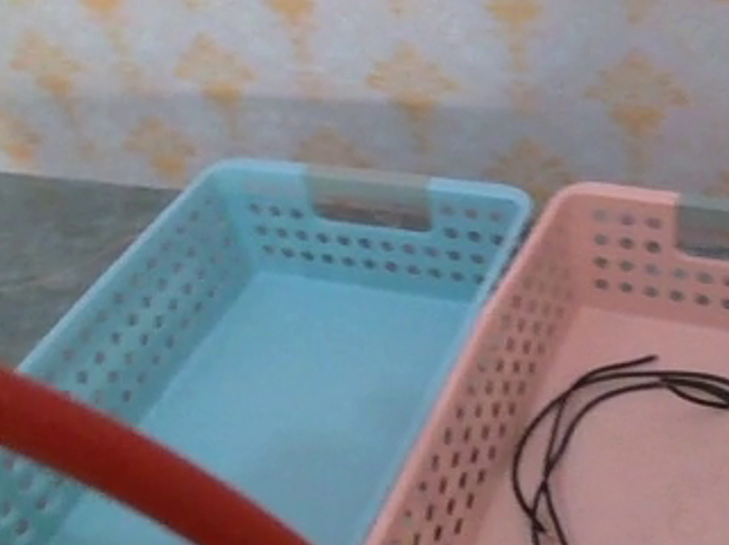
At what distance from the camera does the point at (602, 305) appear?
=> 511 mm.
depth of the point at (509, 319)
=> 434 mm.
Check whether the point at (210, 466) lies at a greater depth than the point at (173, 10).
=> No.
